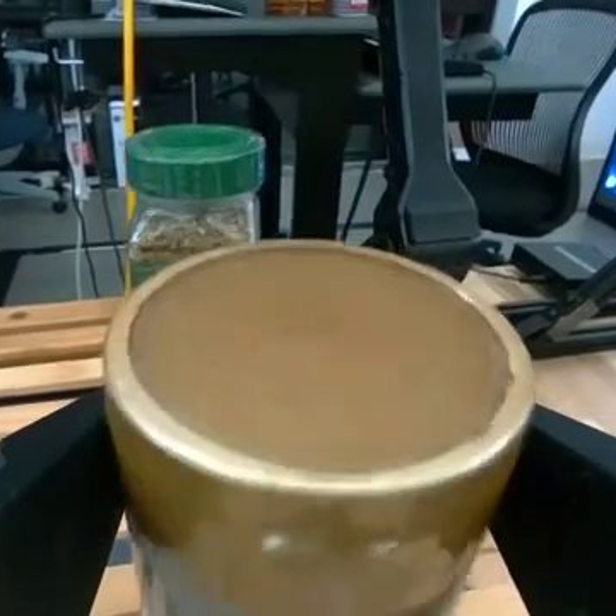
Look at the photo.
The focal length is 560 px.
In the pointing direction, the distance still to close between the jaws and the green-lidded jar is 8.0 cm.
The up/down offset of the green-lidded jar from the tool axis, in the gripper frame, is 4.1 cm up.
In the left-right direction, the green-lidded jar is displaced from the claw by 2.4 cm left.
